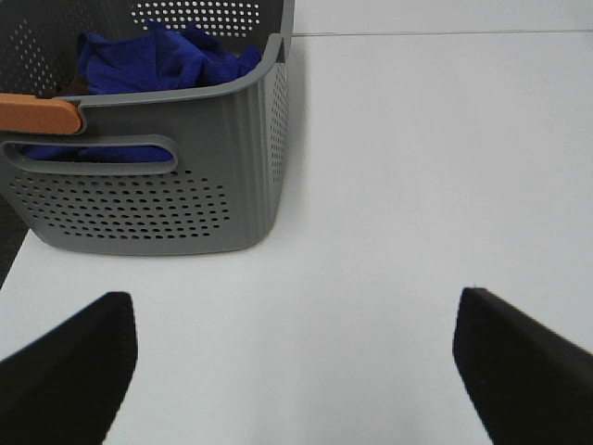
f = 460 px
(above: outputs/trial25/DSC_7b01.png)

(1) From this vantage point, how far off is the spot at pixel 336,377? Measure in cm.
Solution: 35.3 cm.
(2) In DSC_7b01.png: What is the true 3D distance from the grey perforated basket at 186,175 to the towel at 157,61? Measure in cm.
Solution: 16.3 cm.
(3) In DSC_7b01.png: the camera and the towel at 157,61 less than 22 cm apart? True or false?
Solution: False.
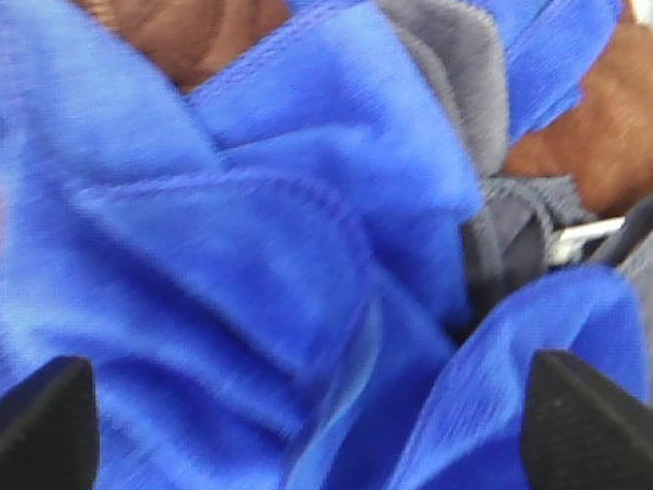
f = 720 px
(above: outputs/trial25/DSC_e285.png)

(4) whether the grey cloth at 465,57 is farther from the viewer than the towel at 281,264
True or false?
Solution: True.
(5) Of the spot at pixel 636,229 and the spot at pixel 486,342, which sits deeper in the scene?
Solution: The spot at pixel 636,229.
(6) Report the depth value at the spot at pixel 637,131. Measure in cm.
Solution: 25.8 cm.
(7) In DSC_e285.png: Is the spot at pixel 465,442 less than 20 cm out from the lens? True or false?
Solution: True.
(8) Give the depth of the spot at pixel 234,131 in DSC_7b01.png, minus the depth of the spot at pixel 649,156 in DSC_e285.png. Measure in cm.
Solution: 5.7 cm.
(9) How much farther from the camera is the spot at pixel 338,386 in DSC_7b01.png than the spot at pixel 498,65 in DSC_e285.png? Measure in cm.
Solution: 10.6 cm.
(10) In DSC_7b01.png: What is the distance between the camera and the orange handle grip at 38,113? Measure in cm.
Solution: 28.4 cm.
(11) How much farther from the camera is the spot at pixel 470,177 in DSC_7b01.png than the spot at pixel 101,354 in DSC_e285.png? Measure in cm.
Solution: 31.2 cm.
